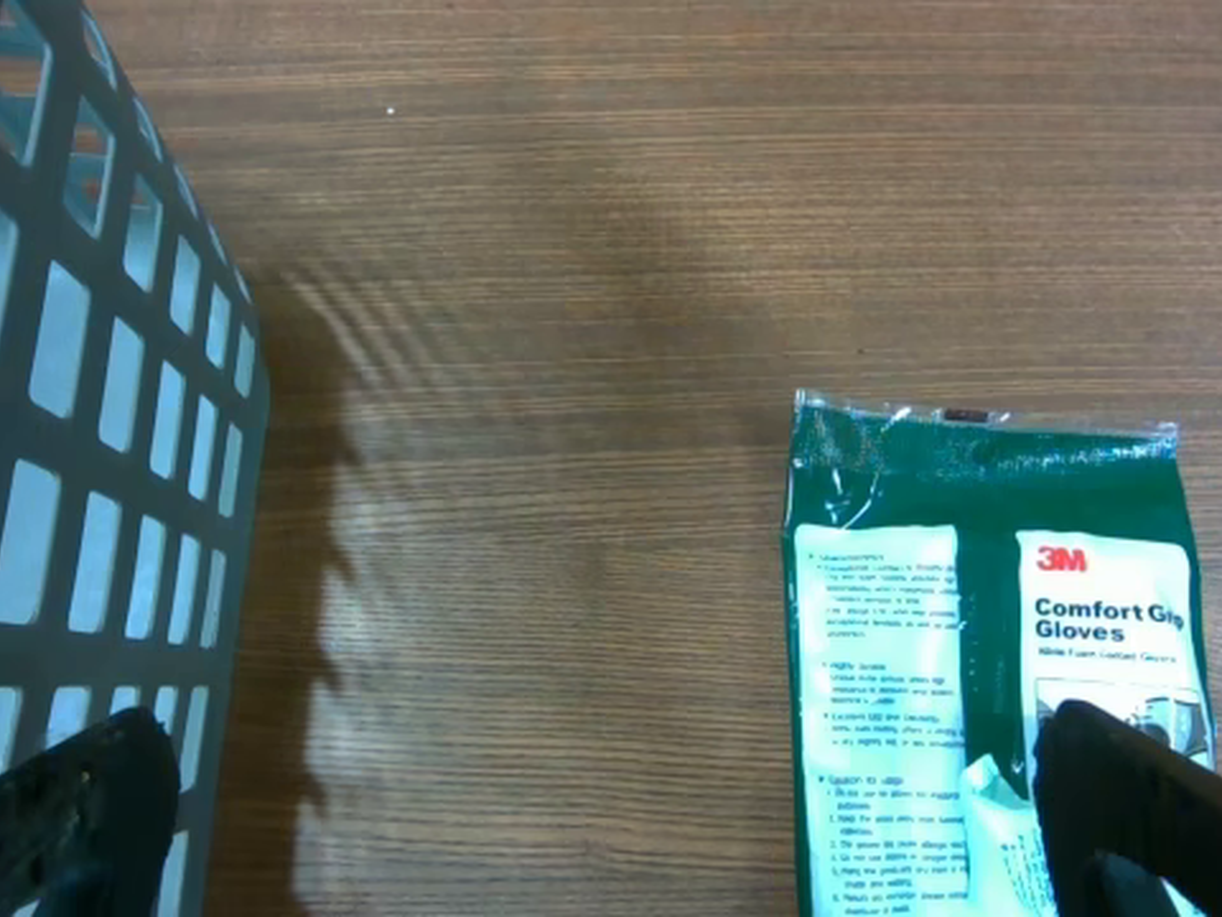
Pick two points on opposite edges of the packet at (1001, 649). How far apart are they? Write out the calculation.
True size ≈ 13.2 cm
Opposite edges: (791, 659), (1200, 640)
Size in pixels = √((1200 − 791)² + (659 − 640)²) = 409 px
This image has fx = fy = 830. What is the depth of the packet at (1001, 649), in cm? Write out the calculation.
Depth = focal length × true size / size in pixels = 830 × 13.2 / 409 = 26.8 cm
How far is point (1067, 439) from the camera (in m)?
0.290
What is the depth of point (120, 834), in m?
0.079
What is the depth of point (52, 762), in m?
0.075
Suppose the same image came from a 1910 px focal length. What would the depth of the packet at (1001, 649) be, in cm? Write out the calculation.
Depth = focal length × true size / size in pixels = 1910 × 13.2 / 409 = 61.6 cm
